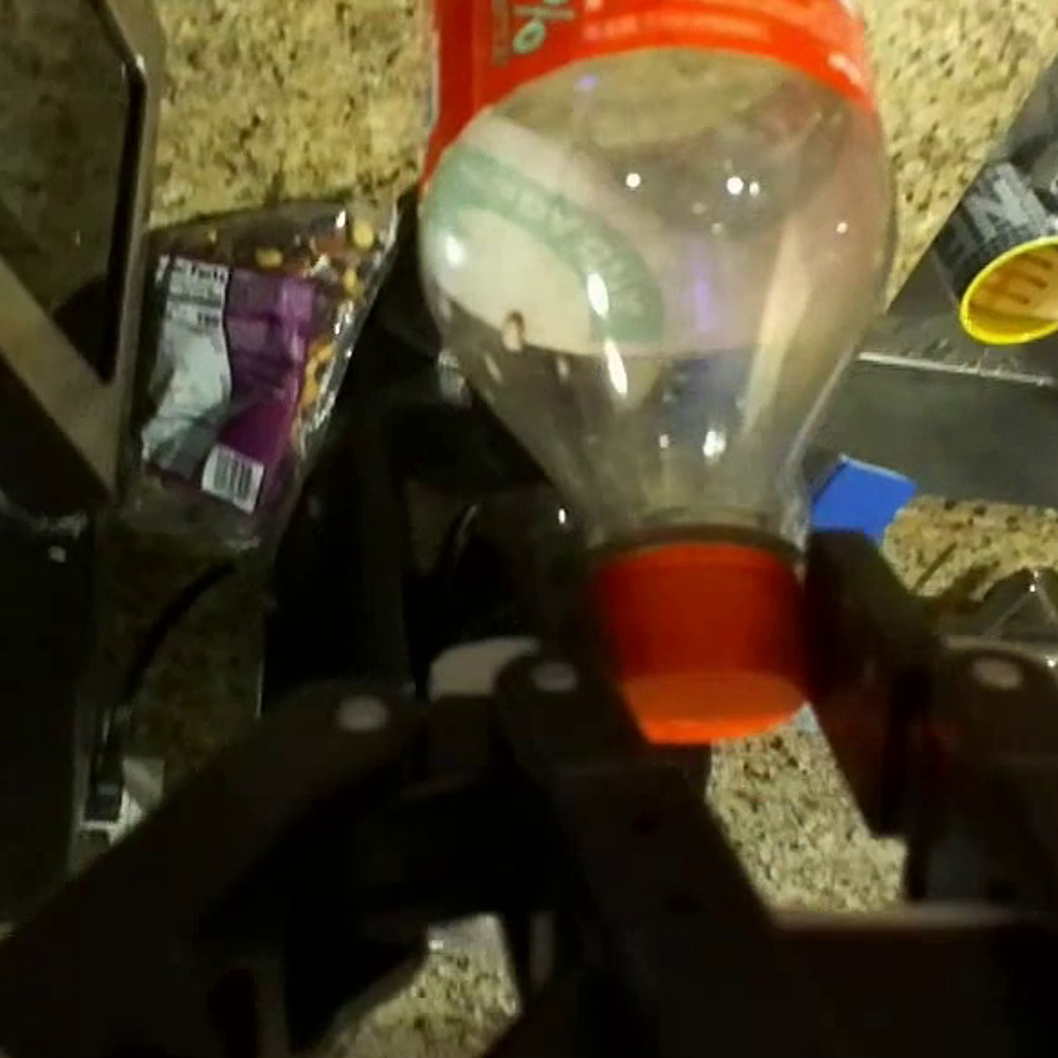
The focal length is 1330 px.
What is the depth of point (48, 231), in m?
0.419
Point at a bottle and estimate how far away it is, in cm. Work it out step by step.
Position in the image: (654, 211)
Endpoints: (427, 289), (882, 289)
Apparent size = 882 − 427 = 455 px
Real size ≈ 6.0 cm
Distance = focal length × real size / apparent size = 1330 × 6.0 / 455 = 17.5 cm
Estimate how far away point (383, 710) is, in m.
0.119
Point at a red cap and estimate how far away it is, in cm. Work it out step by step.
Position in the image: (703, 628)
Endpoints: (688, 543), (724, 739)
Apparent size = √((724 − 688)² + (739 − 543)²) = 199 px
Real size ≈ 2.5 cm
Distance = focal length × real size / apparent size = 1330 × 2.5 / 199 = 16.7 cm
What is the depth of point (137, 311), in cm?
48.1
